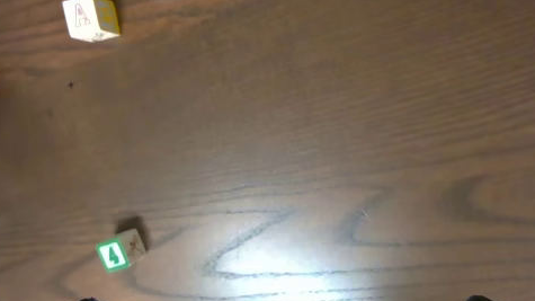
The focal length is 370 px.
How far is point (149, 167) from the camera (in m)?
0.355
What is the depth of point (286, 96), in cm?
31.2
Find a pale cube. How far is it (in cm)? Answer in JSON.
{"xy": [91, 17], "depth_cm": 30.3}
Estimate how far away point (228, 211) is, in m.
0.347
